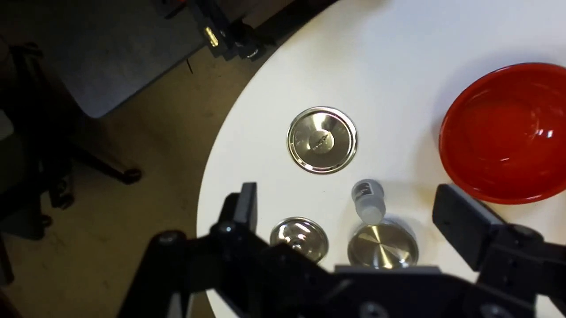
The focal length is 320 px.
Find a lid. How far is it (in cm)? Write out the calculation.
Pixel: (321, 135)
Opposite edges: (287, 140), (356, 140)
Span in pixels = 356 - 287 = 69 px
Physical span ≈ 9.9 cm
Distance = focal length · physical span / span in pixels = 320 · 9.9 / 69 = 45.9 cm
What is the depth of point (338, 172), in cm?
47.6
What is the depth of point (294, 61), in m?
0.443
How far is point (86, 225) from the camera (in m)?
1.652
